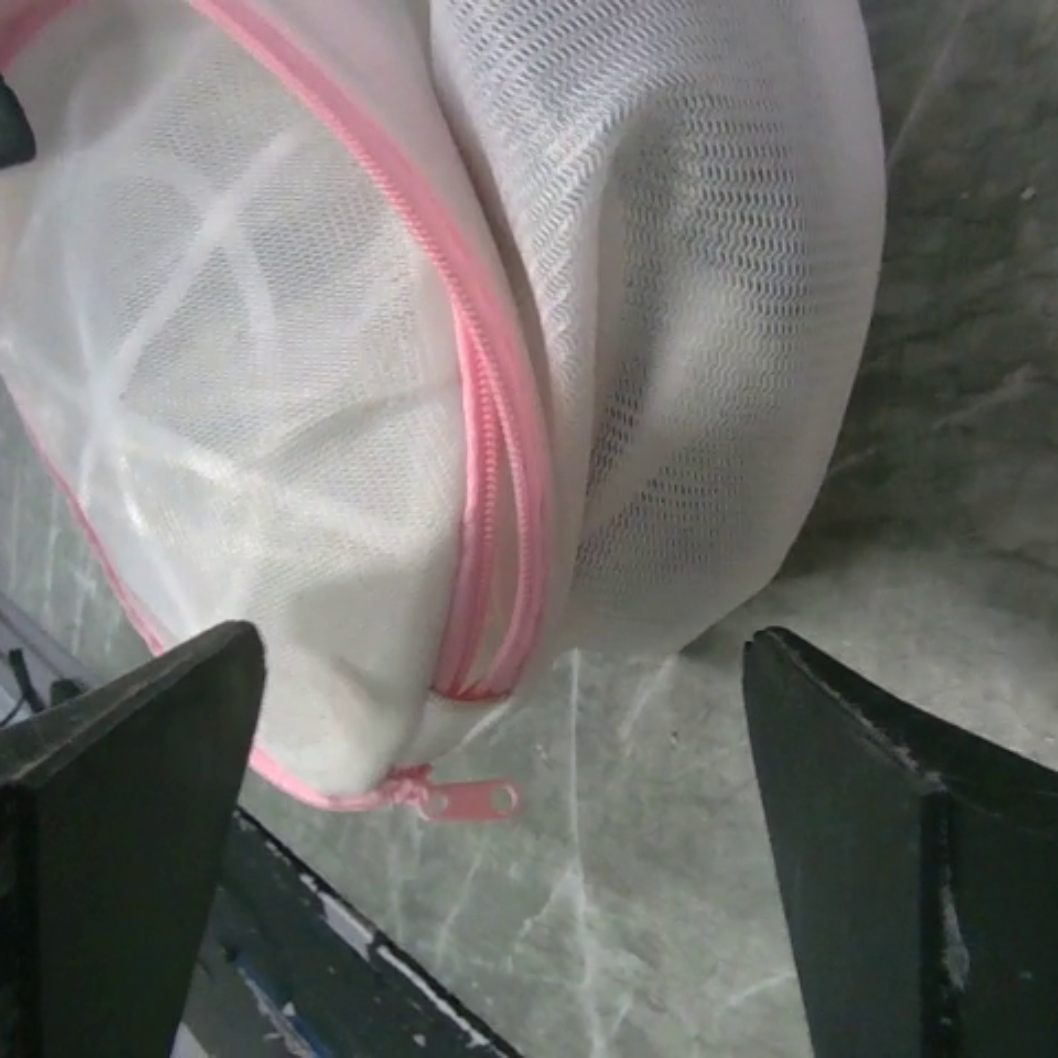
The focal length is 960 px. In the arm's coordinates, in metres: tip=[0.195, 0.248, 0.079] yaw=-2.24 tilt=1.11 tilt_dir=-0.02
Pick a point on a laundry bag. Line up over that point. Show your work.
Laundry bag: pixel (424, 254)
Spot straight below the gripper: (505, 644)
Offset right in the picture: about 0.003 m
Offset up in the picture: about 0.057 m
Picture right, in the arm's axes = (cos(yaw), sin(yaw)) = (cos(-2.24), sin(-2.24)) = (-0.620, -0.784)
Picture up, in the arm's axes = (-sin(yaw), cos(yaw)) = (0.784, -0.620)
Move = offset right * picture right + offset up * picture up = 0.003 * (-0.620, -0.784) + 0.057 * (0.784, -0.620) = (0.043, -0.038) m
New position = tip + move = (0.195, 0.248) + (0.043, -0.038) = (0.238, 0.210) m
Distance to move = sqrt(0.043^2 + (-0.038)^2) = 0.057 m
Lined up already (within 0.02 m)? 0.057 >= 0.02, so no
